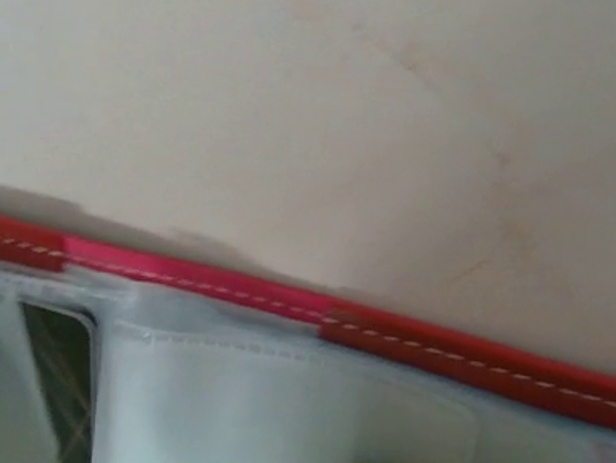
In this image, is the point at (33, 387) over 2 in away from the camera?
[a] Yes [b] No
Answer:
[a]
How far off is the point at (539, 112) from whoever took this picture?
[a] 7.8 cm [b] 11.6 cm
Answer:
[a]
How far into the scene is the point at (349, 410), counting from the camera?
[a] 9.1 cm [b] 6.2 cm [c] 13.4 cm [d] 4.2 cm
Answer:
[a]
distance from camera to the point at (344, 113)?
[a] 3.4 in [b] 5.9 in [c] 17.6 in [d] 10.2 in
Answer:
[a]
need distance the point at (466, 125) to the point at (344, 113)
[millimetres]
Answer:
16 mm
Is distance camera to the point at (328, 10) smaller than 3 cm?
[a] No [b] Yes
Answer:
[a]
